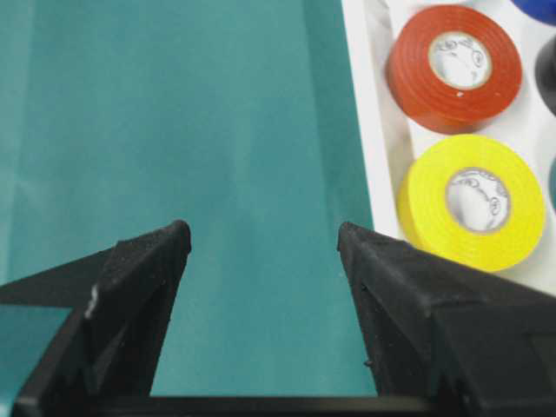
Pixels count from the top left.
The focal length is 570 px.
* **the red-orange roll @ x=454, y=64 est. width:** 74 millimeters.
